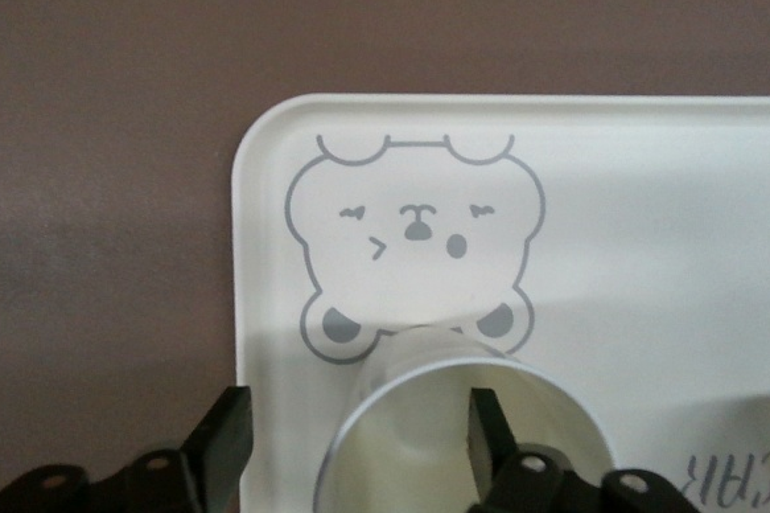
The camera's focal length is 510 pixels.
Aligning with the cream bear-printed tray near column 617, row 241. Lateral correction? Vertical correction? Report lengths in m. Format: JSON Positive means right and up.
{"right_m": 0.104, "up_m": 0.055}
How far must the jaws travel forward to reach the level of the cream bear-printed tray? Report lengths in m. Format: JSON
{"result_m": 0.051}
